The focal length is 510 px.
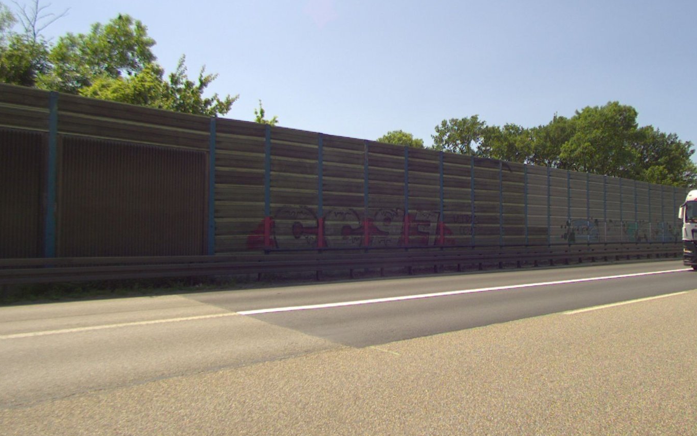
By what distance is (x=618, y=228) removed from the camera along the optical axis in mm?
30021

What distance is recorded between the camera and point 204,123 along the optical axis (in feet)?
51.3

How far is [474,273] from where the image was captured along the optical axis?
18.7 m

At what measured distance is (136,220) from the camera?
14.3m

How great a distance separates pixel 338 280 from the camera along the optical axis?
16.1 metres

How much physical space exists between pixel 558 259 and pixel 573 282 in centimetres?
1137

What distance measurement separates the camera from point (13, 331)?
7976mm

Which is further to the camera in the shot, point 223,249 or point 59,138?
point 223,249

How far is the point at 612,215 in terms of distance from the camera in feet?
97.8

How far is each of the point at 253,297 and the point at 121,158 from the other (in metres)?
5.70

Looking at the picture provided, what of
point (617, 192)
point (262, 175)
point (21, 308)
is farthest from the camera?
point (617, 192)

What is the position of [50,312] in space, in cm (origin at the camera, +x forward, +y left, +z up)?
(976, 544, -167)

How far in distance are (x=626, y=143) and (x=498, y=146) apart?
21627 mm

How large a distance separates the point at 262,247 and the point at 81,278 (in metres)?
5.46

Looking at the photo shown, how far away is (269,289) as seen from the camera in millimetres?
13509

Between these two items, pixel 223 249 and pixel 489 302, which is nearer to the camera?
pixel 489 302

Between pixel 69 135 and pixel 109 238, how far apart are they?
2.67m

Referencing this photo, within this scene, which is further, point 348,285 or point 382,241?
point 382,241

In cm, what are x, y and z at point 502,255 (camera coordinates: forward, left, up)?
(2125, -659, -156)

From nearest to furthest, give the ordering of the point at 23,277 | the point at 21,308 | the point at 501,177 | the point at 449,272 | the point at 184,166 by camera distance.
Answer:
1. the point at 21,308
2. the point at 23,277
3. the point at 184,166
4. the point at 449,272
5. the point at 501,177

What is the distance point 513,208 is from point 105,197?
695 inches

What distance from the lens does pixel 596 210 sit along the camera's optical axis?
28.6 meters

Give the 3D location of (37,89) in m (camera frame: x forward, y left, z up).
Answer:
(13.21, 7.59, 3.04)
